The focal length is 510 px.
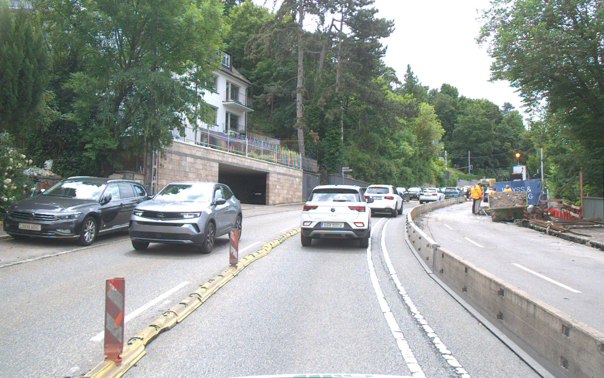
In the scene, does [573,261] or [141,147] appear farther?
[141,147]

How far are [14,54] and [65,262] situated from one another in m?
6.27

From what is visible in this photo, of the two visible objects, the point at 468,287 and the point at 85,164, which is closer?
the point at 468,287

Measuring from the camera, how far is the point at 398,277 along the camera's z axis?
8.77 metres

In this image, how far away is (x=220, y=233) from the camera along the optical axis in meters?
12.1

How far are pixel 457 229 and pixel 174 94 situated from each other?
12.3 meters

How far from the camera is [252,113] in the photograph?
60754 mm

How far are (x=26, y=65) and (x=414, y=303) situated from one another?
11.6 meters

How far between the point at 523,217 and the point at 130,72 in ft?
63.3

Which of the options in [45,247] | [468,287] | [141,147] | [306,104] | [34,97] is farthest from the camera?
[306,104]

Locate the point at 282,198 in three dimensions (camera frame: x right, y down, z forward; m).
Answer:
(-1.75, 0.86, 36.83)

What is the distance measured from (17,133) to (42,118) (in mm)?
2085

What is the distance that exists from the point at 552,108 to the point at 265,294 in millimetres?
25137

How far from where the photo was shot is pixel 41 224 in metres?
10.4

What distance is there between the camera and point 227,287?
7.71 metres

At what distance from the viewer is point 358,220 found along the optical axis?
1221 cm

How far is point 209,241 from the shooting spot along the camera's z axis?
1148 cm

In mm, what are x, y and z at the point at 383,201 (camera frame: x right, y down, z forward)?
(3909, 745, 26058)

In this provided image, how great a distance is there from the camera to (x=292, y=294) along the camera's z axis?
24.3 ft

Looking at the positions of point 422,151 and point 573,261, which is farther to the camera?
point 422,151

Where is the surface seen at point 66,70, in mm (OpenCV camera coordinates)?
(-10129, -4657, 21437)

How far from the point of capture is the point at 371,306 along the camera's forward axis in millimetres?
6769

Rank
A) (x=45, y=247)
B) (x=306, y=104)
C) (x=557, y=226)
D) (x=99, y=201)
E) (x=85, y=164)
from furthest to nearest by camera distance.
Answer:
(x=306, y=104)
(x=85, y=164)
(x=557, y=226)
(x=99, y=201)
(x=45, y=247)
